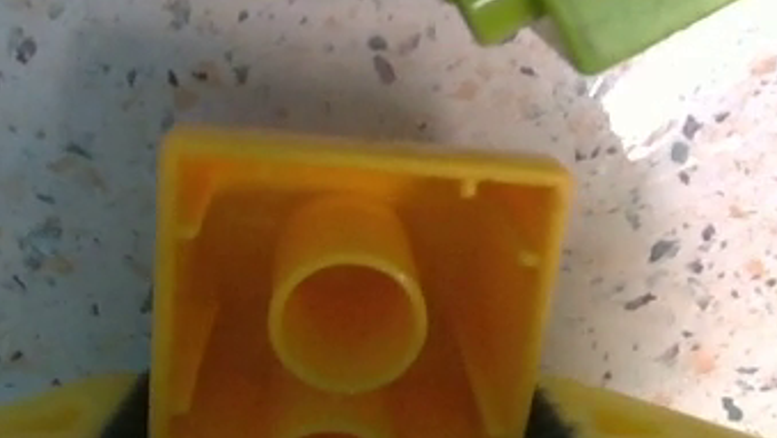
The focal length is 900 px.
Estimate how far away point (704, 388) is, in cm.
9.9
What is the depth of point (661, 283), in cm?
9.6
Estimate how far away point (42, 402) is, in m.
0.08
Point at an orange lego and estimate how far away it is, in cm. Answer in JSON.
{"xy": [354, 294], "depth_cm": 8.1}
